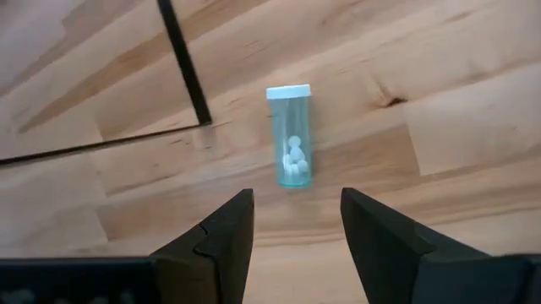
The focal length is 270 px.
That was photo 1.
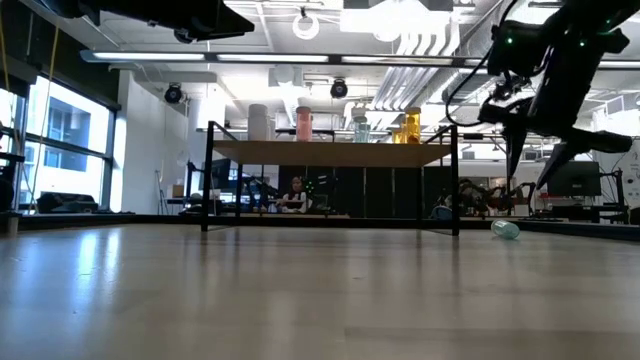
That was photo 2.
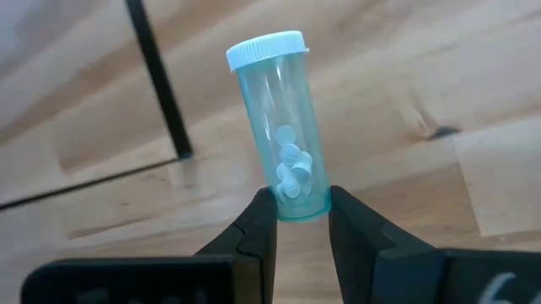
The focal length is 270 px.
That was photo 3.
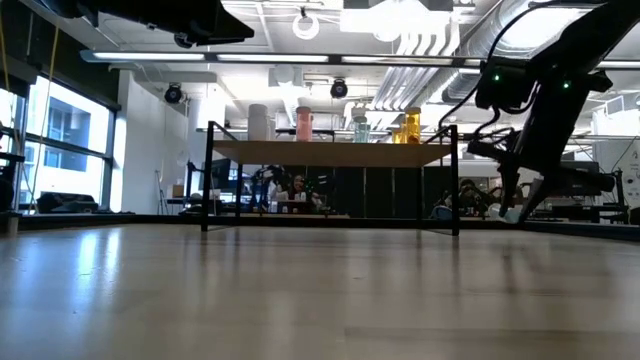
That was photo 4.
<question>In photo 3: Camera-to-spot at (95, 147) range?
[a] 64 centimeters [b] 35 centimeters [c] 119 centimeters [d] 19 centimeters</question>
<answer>d</answer>
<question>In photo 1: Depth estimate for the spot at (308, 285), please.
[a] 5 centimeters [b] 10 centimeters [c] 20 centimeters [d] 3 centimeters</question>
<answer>c</answer>
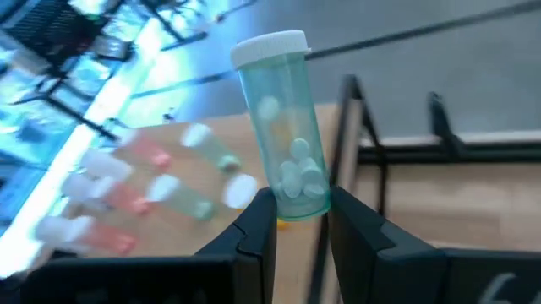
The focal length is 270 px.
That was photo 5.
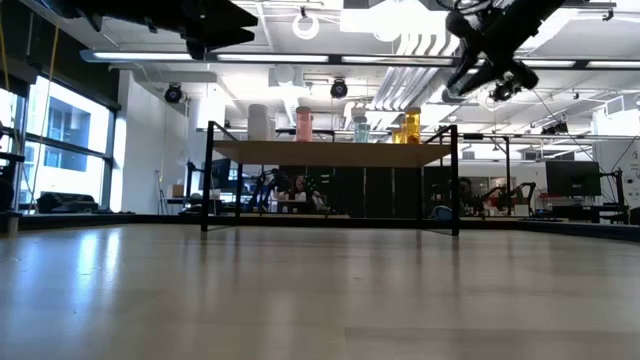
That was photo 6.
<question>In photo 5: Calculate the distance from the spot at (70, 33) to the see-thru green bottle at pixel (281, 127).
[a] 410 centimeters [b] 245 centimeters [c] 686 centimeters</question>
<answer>b</answer>
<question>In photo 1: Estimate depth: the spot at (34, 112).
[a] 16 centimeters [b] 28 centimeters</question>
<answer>b</answer>
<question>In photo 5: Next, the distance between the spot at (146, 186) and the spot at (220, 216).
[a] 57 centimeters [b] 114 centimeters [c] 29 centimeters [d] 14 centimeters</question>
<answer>d</answer>
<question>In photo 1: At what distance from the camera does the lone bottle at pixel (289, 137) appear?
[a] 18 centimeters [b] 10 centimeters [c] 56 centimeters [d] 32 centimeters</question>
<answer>a</answer>
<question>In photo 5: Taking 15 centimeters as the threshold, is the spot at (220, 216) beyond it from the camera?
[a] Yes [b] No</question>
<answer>a</answer>
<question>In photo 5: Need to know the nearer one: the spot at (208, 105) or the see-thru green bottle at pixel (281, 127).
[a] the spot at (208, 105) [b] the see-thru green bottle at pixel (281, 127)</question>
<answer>b</answer>
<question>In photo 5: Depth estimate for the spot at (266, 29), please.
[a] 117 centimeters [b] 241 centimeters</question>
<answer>b</answer>
